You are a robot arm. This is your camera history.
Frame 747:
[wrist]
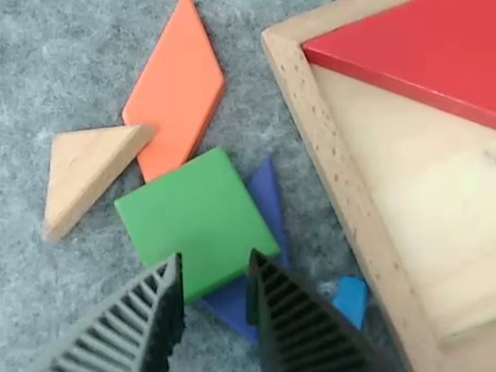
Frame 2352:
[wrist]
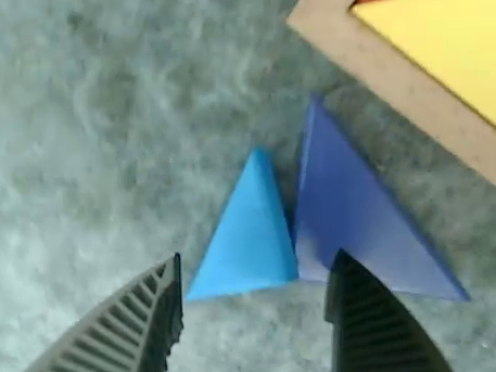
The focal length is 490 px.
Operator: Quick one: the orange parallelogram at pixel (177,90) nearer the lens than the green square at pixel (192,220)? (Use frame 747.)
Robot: no
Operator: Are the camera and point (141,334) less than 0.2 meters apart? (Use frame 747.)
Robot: yes
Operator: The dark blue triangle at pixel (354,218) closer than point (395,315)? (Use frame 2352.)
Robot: no
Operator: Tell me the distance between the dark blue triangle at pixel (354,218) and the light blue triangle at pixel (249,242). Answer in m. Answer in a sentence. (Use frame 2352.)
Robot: The vector from the dark blue triangle at pixel (354,218) to the light blue triangle at pixel (249,242) has a length of 0.028 meters.
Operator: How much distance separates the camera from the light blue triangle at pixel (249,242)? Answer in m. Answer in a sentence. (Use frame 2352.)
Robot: From where the picture was taken, the light blue triangle at pixel (249,242) is about 0.129 meters away.
